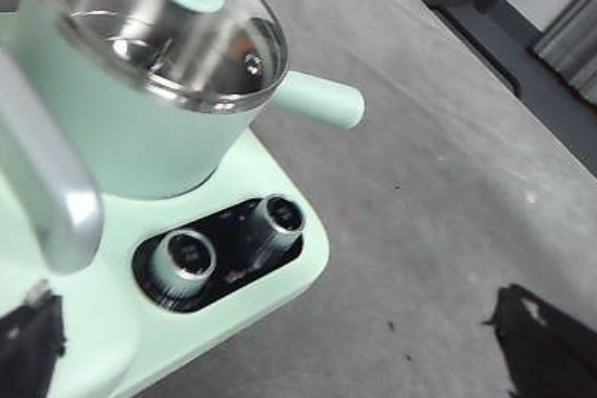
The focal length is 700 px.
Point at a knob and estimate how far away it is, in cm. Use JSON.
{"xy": [181, 265], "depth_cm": 38.8}
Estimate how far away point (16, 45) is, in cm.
39.4
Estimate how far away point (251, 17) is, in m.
0.451
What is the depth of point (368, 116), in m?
0.739
